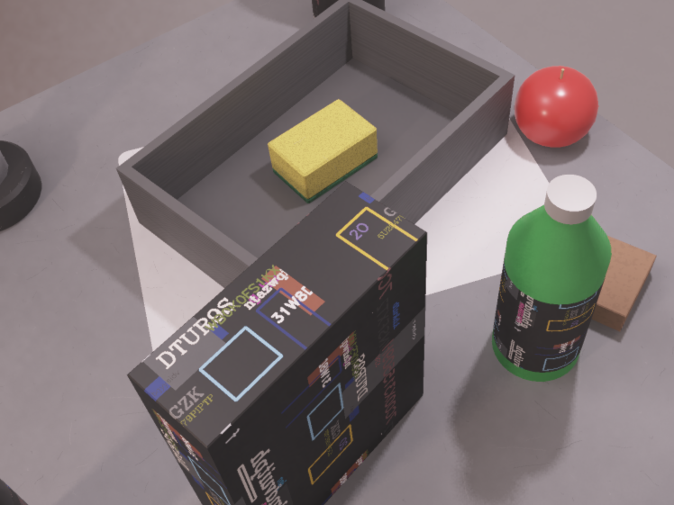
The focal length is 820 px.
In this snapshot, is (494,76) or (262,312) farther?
(494,76)

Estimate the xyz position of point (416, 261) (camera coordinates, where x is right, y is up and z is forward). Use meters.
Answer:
(0.047, -0.005, 0.484)

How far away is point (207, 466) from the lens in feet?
1.456

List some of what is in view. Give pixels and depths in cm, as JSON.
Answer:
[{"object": "box", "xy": [296, 363], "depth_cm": 43.0}, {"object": "sponge", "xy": [323, 150], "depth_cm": 74.2}, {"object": "bottle", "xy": [551, 283], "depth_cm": 53.6}]

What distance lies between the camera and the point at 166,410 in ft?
1.370

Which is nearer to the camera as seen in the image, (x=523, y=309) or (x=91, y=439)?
(x=523, y=309)

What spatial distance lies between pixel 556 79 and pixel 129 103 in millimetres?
432

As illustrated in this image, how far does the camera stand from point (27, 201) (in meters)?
0.768

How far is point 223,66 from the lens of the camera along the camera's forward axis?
0.887 m

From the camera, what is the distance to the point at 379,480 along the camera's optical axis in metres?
0.601

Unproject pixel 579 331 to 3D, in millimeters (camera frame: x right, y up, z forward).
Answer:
(174, -57, 590)

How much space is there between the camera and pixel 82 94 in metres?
0.876

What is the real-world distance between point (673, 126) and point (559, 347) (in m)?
1.450

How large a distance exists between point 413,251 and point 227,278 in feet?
0.840

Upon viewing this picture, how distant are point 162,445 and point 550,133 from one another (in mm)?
429

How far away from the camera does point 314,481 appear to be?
1.801 ft

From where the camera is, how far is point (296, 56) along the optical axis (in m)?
0.798
